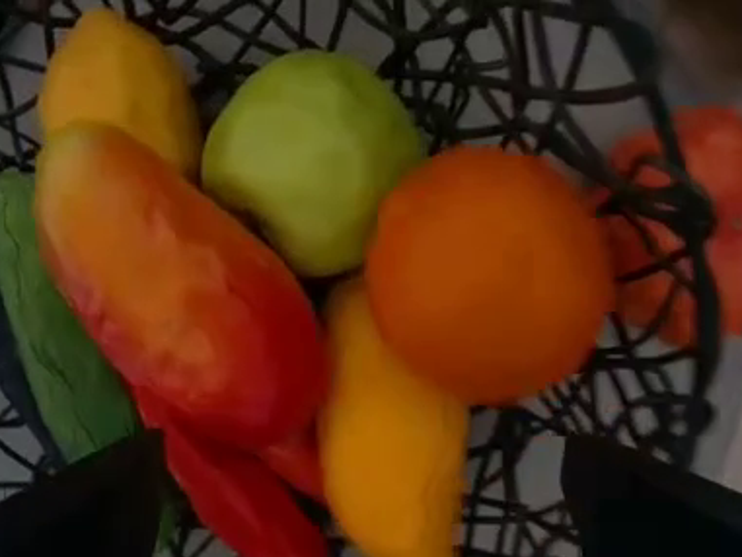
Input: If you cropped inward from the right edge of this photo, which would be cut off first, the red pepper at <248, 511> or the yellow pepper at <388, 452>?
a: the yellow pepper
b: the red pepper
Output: a: the yellow pepper
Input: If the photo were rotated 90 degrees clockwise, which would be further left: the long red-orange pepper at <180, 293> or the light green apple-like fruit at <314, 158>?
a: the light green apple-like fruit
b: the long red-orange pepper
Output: b: the long red-orange pepper
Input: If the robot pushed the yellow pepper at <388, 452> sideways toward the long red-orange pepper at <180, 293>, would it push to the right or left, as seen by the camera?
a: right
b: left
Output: b: left
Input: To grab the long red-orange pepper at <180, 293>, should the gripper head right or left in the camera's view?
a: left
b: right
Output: a: left
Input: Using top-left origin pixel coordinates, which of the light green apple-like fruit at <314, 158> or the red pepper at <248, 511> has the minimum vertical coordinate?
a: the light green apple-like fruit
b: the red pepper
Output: a: the light green apple-like fruit
